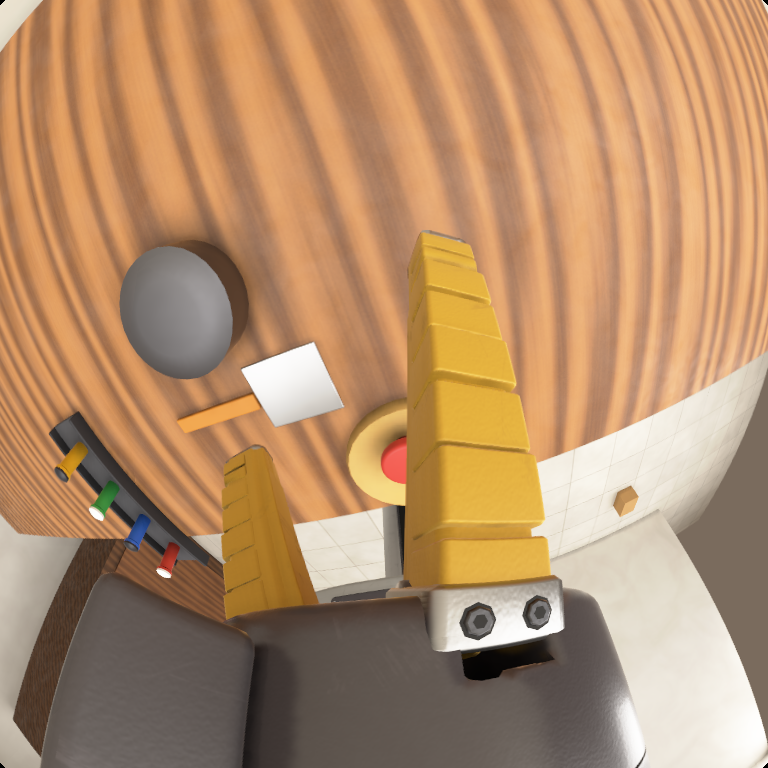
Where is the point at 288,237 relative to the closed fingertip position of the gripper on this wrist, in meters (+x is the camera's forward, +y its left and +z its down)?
(0.079, 0.074, -0.125)

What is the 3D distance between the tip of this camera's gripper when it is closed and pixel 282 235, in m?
0.168

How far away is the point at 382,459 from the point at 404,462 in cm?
1.9

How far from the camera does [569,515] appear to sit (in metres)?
1.878

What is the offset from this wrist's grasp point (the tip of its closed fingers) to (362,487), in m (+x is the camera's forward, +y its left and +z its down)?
(0.194, 0.025, 0.095)

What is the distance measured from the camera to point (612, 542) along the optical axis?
2060 mm

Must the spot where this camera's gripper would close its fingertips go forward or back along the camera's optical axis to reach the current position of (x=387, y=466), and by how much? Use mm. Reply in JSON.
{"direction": "forward", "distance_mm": 140}

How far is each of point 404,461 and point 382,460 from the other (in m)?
0.019

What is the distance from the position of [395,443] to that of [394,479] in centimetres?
3.9

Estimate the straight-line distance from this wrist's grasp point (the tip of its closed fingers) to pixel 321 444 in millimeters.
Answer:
197

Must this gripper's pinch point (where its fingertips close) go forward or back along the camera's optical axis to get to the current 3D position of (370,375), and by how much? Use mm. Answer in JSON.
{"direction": "forward", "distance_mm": 142}

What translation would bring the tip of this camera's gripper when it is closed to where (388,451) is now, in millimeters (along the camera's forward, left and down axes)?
(134, -2, 43)

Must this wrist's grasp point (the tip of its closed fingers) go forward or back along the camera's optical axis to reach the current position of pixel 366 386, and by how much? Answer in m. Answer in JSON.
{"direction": "forward", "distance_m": 0.147}

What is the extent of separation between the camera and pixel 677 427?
1545 millimetres

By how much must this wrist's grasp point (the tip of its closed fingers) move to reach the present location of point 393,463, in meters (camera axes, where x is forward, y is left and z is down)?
(0.138, -0.006, 0.054)

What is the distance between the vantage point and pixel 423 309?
0.069 metres

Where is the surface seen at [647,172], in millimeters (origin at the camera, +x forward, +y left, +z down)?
(184, -244, -195)

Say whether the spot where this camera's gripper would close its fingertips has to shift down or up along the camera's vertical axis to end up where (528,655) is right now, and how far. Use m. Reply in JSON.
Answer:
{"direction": "down", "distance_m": 0.023}

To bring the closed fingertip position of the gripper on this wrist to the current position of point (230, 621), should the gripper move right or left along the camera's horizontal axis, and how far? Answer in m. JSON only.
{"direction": "left", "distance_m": 0.027}

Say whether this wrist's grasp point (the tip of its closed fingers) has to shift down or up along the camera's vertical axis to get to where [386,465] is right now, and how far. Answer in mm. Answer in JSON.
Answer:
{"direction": "down", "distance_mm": 56}
